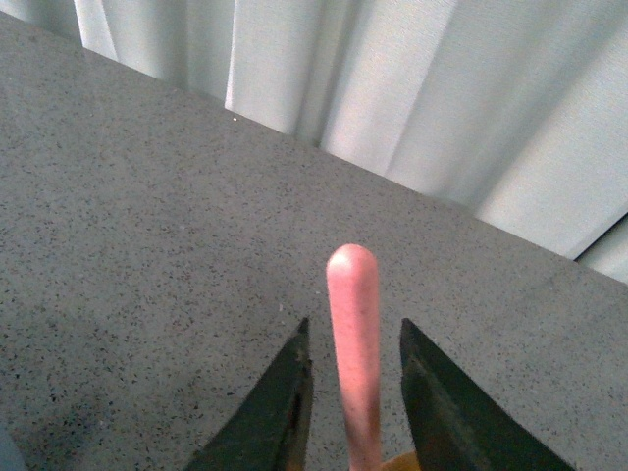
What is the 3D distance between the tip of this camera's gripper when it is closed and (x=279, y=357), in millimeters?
24

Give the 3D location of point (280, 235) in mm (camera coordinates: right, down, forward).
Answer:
(-30, -5, 337)

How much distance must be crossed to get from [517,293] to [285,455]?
13.98 inches

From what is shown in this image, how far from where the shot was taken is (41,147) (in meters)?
0.343

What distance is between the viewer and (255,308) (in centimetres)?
28.5

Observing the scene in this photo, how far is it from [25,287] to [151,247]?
0.083 m

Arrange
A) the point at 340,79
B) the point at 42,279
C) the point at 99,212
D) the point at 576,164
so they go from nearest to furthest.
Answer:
the point at 42,279 → the point at 99,212 → the point at 576,164 → the point at 340,79

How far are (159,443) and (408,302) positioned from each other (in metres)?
0.206

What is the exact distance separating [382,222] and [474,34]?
17.4 centimetres

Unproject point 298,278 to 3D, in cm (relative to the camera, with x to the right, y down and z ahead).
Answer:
(-1.3, 3.0, 31.2)

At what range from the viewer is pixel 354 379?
0.256ft

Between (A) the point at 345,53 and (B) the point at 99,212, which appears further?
(A) the point at 345,53

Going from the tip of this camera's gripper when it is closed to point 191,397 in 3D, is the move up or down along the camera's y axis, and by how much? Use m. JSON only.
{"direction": "down", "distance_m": 0.073}

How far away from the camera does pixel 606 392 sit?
31.0cm

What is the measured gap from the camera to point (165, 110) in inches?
16.36

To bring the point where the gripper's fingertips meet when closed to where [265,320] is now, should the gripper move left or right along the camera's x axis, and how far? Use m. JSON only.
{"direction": "left", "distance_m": 0.043}

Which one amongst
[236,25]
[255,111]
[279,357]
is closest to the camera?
[279,357]

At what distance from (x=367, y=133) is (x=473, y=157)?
0.376ft

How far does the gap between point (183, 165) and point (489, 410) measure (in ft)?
1.154

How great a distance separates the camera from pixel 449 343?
0.306 metres

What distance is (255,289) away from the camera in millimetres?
295

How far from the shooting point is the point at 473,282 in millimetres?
356

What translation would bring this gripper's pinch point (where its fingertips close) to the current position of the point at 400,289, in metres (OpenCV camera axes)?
(0.065, 0.019, 0.230)

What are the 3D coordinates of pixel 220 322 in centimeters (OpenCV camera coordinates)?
(-6.6, 5.7, 27.1)

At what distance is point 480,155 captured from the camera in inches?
15.96

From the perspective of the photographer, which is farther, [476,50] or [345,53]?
[345,53]

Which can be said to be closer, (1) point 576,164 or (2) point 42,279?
(2) point 42,279
